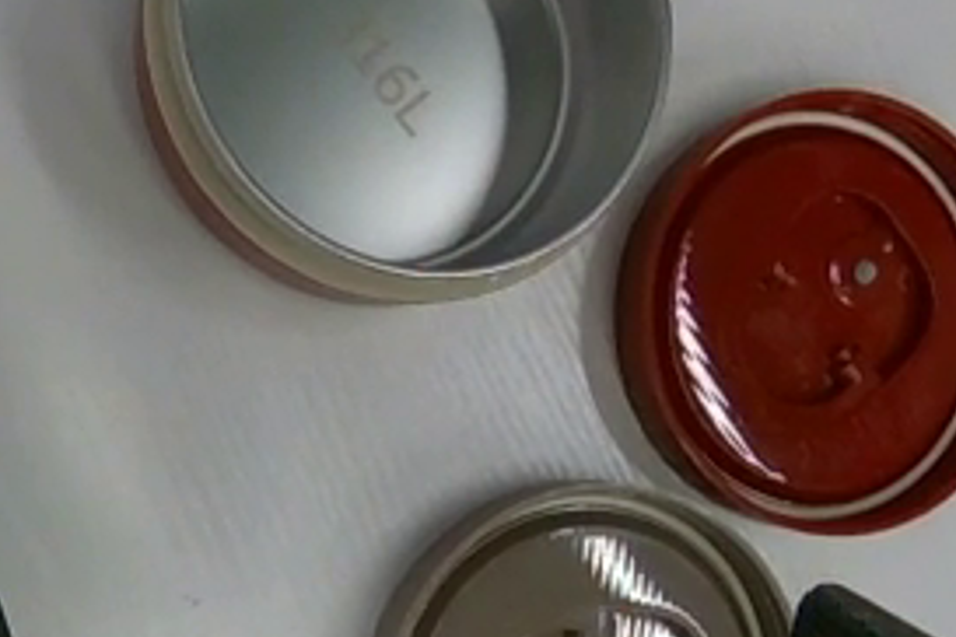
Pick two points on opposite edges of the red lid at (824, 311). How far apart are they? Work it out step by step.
Real size ≈ 11.5 cm
Endpoints: (824, 92), (824, 530)
Size in pixels = 530 - 92 = 438 px
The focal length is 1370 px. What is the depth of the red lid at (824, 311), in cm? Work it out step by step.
Depth = focal length · real size / size in pixels = 1370 · 11.5 / 438 = 36.0 cm
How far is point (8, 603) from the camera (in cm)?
31.2
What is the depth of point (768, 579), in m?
0.351
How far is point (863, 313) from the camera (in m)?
0.371
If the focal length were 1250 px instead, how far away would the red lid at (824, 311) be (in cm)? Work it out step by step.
Depth = focal length · real size / size in pixels = 1250 · 11.5 / 438 = 32.8 cm
